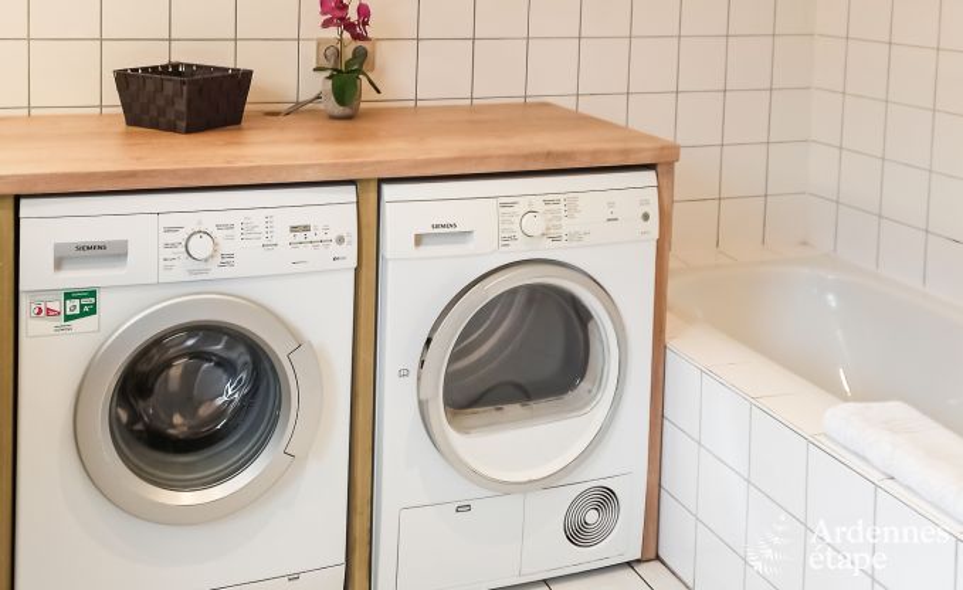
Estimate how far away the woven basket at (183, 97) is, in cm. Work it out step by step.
Edge pixels: (115, 88), (247, 100)
Real size ~ 26.7 cm
Size in pixels = sqrt((247 - 115)**2 + (100 - 88)**2) = 133 px
Focal length ~ 1180 px
Distance from the camera = focal length * real size / size in pixels = 1180 * 26.7 / 133 = 236.9 cm
